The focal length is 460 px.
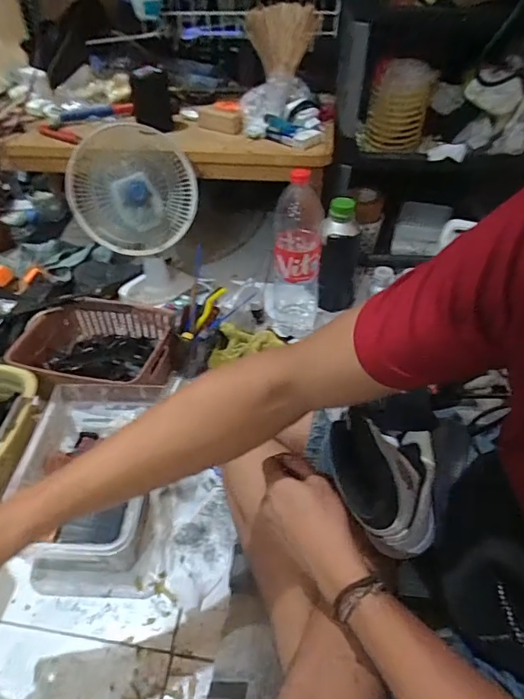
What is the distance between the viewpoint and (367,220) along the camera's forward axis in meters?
1.047

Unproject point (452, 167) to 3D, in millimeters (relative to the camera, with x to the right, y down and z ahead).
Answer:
(377, -359, 906)

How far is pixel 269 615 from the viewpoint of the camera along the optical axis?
52.0 cm

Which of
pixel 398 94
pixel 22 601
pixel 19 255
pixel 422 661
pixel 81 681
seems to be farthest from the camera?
pixel 19 255

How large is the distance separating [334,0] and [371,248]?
0.520 m

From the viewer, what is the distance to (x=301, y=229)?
2.780ft

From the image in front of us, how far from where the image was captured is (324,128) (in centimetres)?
90.8

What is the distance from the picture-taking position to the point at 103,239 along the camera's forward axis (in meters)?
0.854

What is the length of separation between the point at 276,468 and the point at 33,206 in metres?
1.232

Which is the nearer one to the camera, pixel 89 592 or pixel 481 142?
pixel 89 592

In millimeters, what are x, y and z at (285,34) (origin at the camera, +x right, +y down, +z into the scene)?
(47, -622, 905)

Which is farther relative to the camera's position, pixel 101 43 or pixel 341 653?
pixel 101 43

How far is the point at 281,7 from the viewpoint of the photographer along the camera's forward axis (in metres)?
0.891

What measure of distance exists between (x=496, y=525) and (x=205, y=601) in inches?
14.36

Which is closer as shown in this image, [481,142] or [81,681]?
[81,681]

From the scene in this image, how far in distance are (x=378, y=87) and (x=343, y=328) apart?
28.77 inches

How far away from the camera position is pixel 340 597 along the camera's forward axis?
37.0cm

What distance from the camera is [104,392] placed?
2.357 ft

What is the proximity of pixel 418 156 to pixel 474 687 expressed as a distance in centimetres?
87.1

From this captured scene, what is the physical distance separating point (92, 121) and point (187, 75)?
325 mm

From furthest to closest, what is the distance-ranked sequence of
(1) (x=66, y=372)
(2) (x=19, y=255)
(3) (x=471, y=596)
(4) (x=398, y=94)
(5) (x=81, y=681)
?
(2) (x=19, y=255) → (4) (x=398, y=94) → (1) (x=66, y=372) → (5) (x=81, y=681) → (3) (x=471, y=596)

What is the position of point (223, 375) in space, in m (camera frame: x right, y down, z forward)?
(-0.033, 0.022, 0.394)

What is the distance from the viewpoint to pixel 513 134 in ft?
2.950
